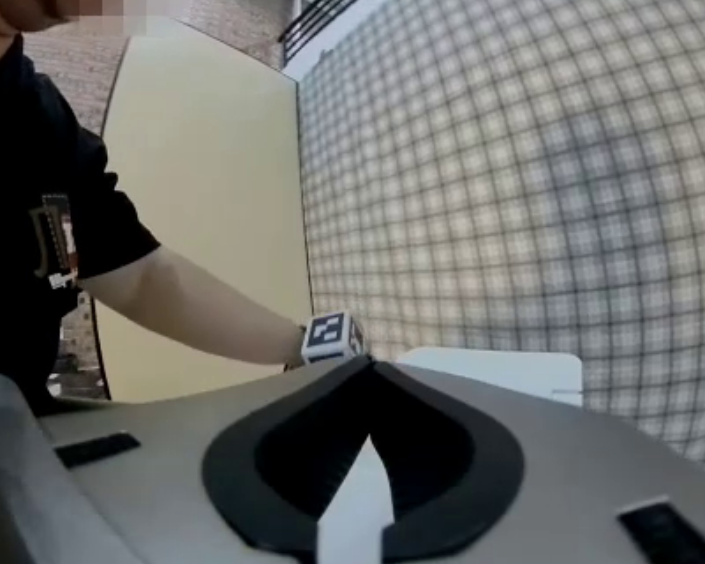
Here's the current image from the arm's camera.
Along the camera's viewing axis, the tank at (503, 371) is 480 mm out.
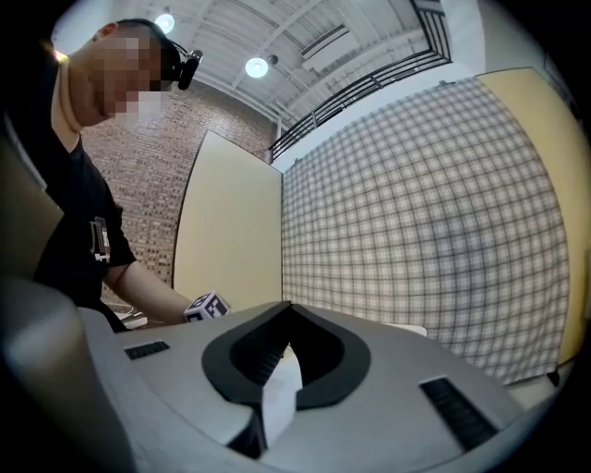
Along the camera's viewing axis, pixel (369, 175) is 748 mm out.
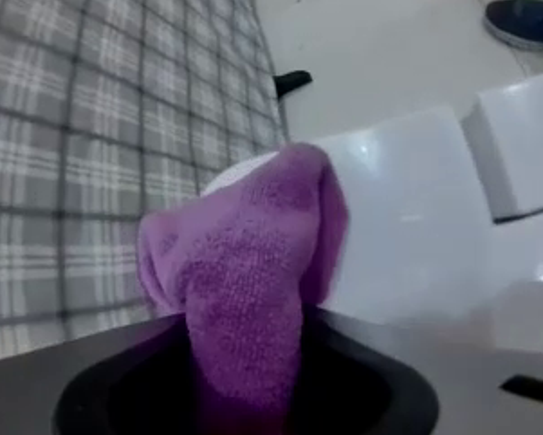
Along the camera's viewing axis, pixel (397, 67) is 542 mm out.
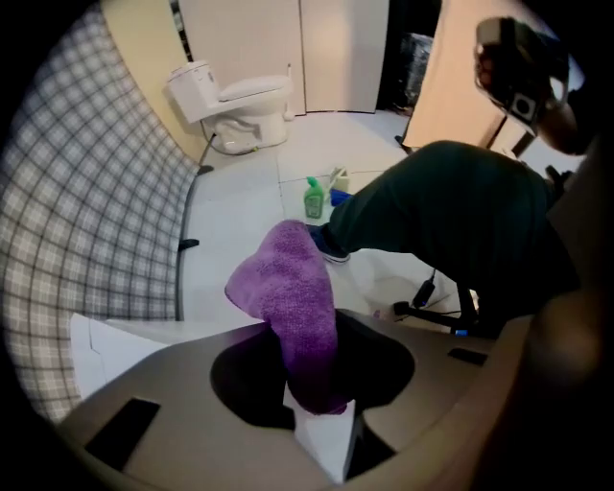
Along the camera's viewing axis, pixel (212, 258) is 601 mm out.
